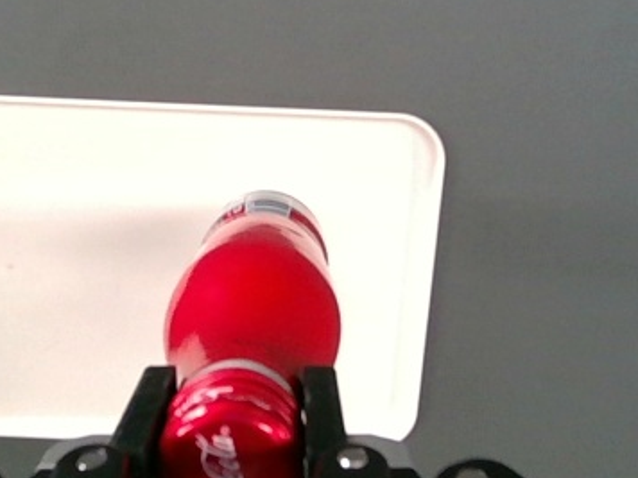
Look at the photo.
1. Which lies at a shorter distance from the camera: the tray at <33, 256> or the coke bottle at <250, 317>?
Checking the tray at <33, 256> against the coke bottle at <250, 317>, the one with less depth is the coke bottle.
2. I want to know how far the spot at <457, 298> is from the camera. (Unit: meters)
From the viewpoint of this photo, the spot at <457, 298> is 0.528 meters away.
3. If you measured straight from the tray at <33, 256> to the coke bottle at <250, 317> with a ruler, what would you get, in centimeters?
A string stretched from the tray at <33, 256> to the coke bottle at <250, 317> would measure 37.8 centimeters.
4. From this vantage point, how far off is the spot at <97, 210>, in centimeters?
The z-distance from the camera to the spot at <97, 210> is 48.5 centimeters.
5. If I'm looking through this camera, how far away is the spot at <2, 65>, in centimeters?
From the viewpoint of this photo, the spot at <2, 65> is 44.5 centimeters away.
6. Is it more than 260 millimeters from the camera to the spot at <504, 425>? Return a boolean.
True
